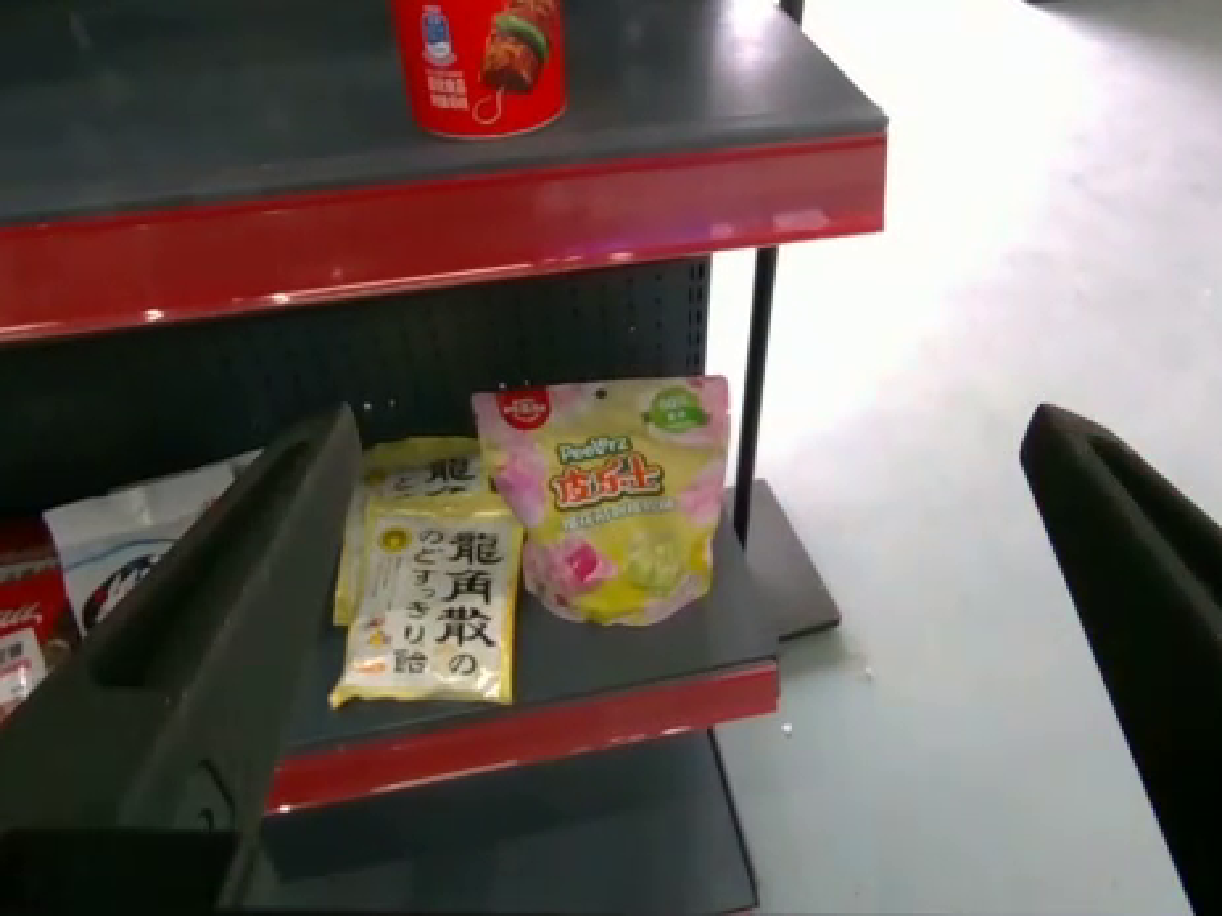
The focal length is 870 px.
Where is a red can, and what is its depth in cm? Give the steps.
Location: (479, 38)
Edges: (402, 63), (563, 63)
Span in pixels = 563 - 402 = 161 px
Actual span ≈ 6.2 cm
Depth = focal length * actual span / span in pixels = 870 * 6.2 / 161 = 33.5 cm
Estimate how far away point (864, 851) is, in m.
1.137
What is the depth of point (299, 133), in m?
0.347
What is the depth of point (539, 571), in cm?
66.9
